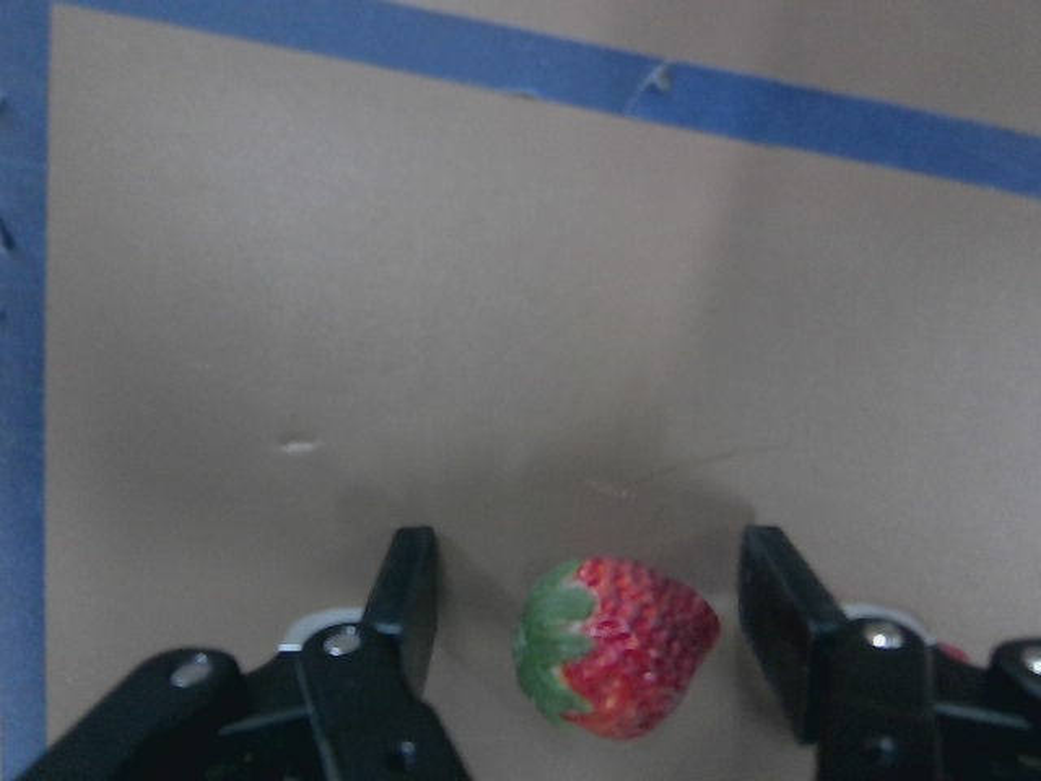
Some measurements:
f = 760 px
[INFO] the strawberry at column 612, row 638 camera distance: 127 millimeters
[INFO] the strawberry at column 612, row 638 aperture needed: 31 millimeters
